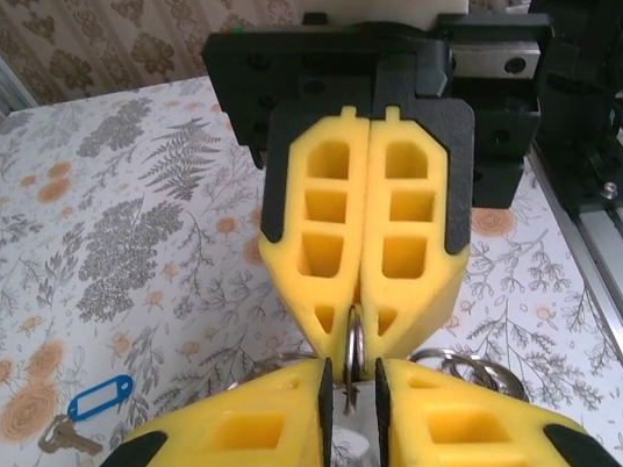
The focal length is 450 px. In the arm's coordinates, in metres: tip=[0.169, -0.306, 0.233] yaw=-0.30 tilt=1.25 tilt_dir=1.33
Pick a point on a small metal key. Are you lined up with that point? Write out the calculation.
Small metal key: at (61, 433)
Spot straight below the gripper: (359, 390)
Offset right in the image ≈ -0.260 m
Offset up in the image ≈ 0.079 m (measured in the arm's xy plane; from this camera angle, the point appears below the landing spot)
Image right, in the arm's axes = (cos(yaw), sin(yaw)) = (cos(-0.30), sin(-0.30)) = (0.955, -0.296)
Image up, in the arm's axes = (-sin(yaw), cos(yaw)) = (0.296, 0.955)
Move = offset right × image right + offset up × image up = -0.260 × (0.955, -0.296) + 0.079 × (0.296, 0.955) = (-0.225, 0.152) m
Target = tip + move = (0.169, -0.306) + (-0.225, 0.152) = (-0.056, -0.154) m
Length of the move = √((-0.225)² + 0.152²) = 0.272 m
Lined up (within 0.02 m)? 0.272 ≥ 0.02, so no
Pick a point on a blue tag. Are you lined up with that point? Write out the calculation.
Blue tag: at (115, 390)
Spot straight below the gripper: (359, 390)
Offset right in the image ≈ -0.226 m
Offset up in the image ≈ 0.107 m
Image right, in the arm's axes = (cos(yaw), sin(yaw)) = (cos(-0.30), sin(-0.30)) = (0.955, -0.296)
Image up, in the arm's axes = (-sin(yaw), cos(yaw)) = (0.296, 0.955)
Move = offset right × image right + offset up × image up = -0.226 × (0.955, -0.296) + 0.107 × (0.296, 0.955) = (-0.184, 0.169) m
Target = tip + move = (0.169, -0.306) + (-0.184, 0.169) = (-0.015, -0.137) m
Length of the move = √((-0.184)² + 0.169²) = 0.250 m
Lined up (within 0.02 m)? 0.250 ≥ 0.02, so no
